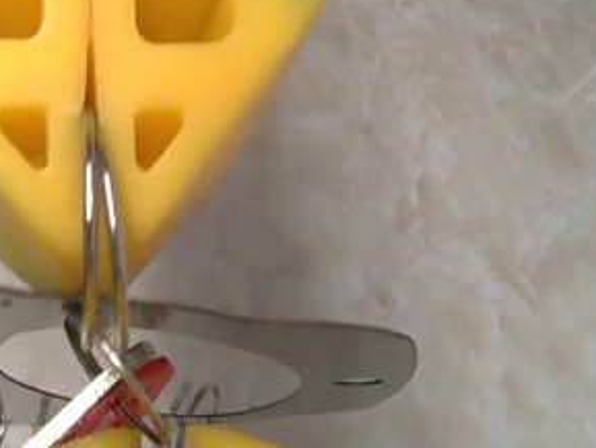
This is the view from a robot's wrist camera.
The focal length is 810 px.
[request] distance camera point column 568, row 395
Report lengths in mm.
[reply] Roughly 502 mm from the viewpoint.
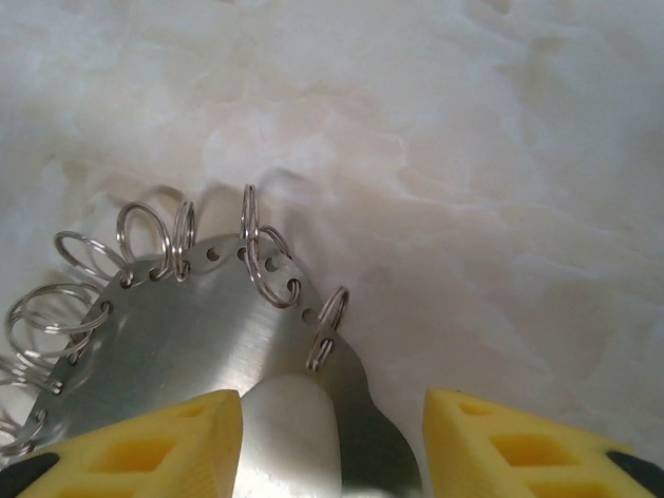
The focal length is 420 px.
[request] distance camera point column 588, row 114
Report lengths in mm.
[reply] Roughly 116 mm from the viewpoint.
